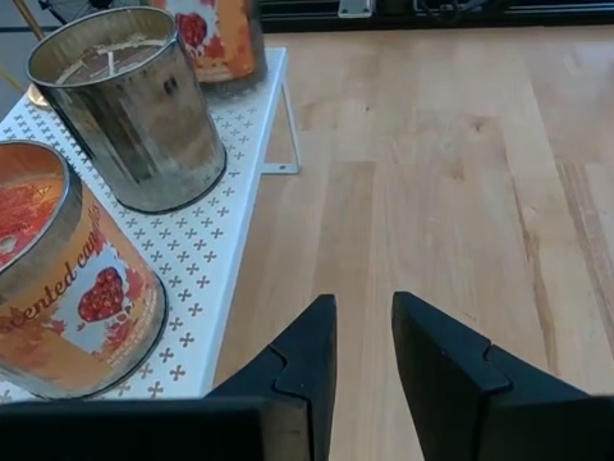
What's the camera depth reading for the spot at <344, 373>? A rough figure will do. Use a full sentence. Along the camera's viewing axis, the spot at <344, 373> is 318 mm out.
Depth of the spot at <192, 299> from the viewer? A rough figure will do. Use a full sentence. The photo places the spot at <192, 299> at a depth of 214 mm.
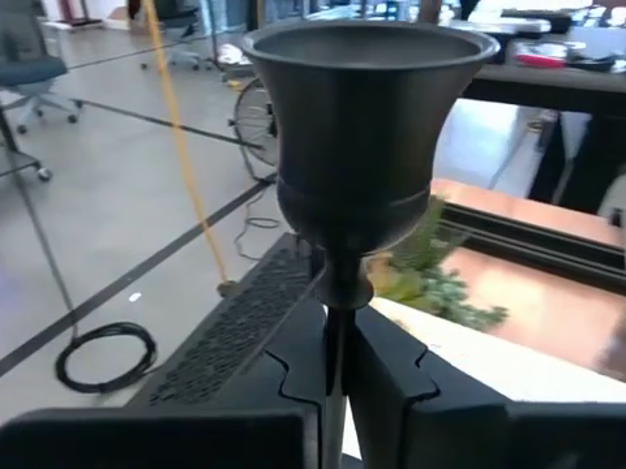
What's the camera depth reading for the spot at <16, 322>? A rough figure will do. Use a full sentence. Along the camera's viewing axis, the spot at <16, 322> is 1572 mm out.
Depth of the spot at <327, 166> from the viewer? A rough figure will do. Use a full sentence. The photo places the spot at <327, 166> at a depth of 73 mm.
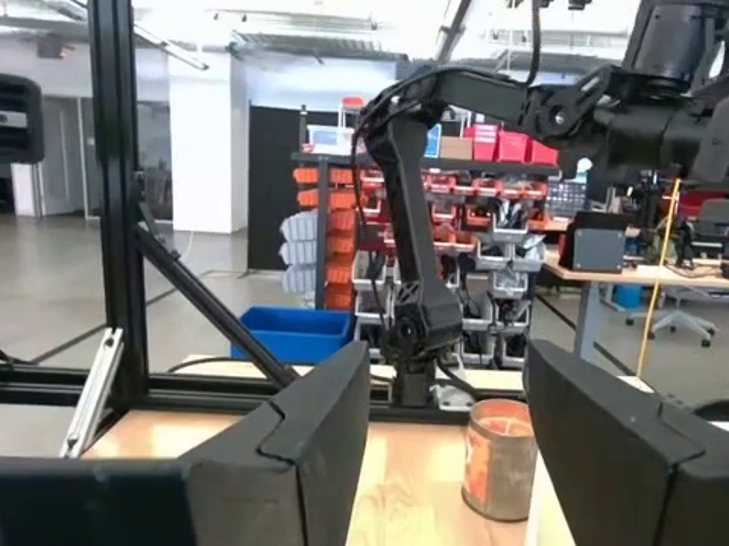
What's the camera depth reading for the spot at <429, 72>? A rough figure will do. Use a full sentence. Along the camera's viewing axis, the spot at <429, 72> is 541 mm out.
Depth of the spot at <515, 384> from the viewer? A rough figure will do. Use a full sentence. The photo places the spot at <515, 384> at a depth of 725 mm.
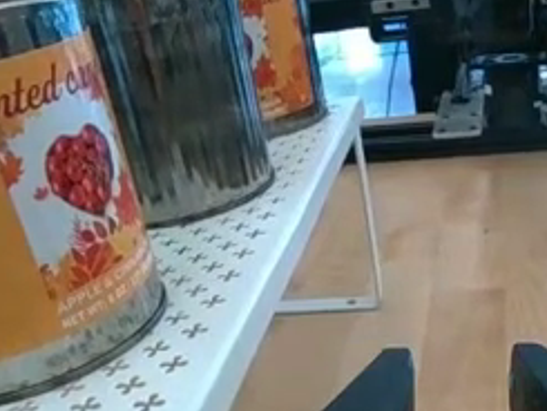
What's the camera depth reading for the spot at <353, 358>? A rough figure will do. Use a full sentence. Along the camera's viewing axis, the spot at <353, 358> is 421 mm out.
Depth of the spot at <204, 119> from the viewer? A rough figure will do. Use a full sentence. The photo places the spot at <204, 119> at a depth of 274 mm.
